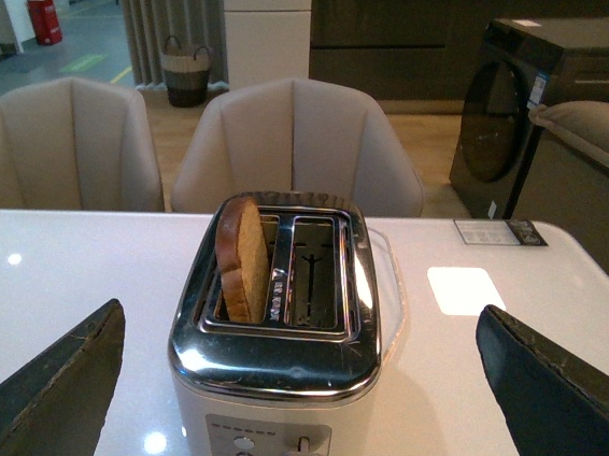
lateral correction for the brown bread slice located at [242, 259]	3 cm to the left
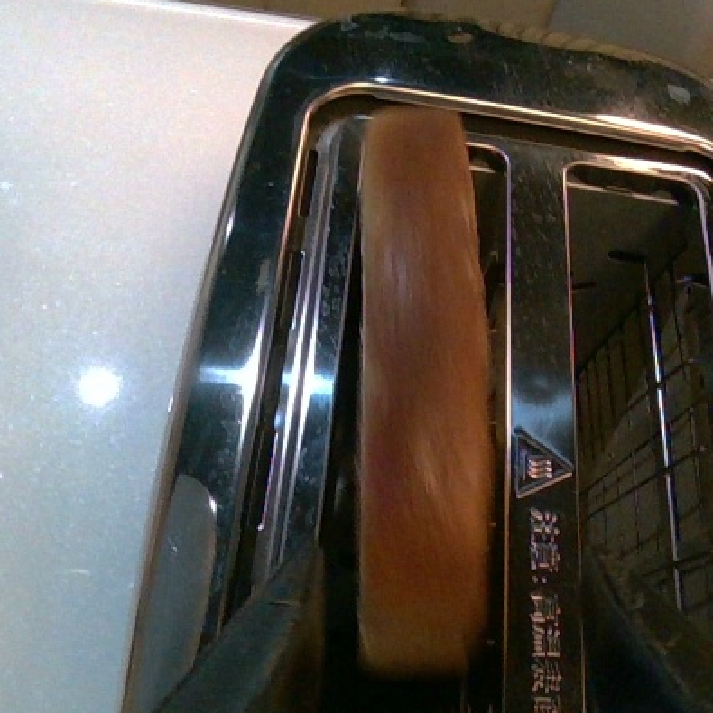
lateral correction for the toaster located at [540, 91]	3 cm to the right
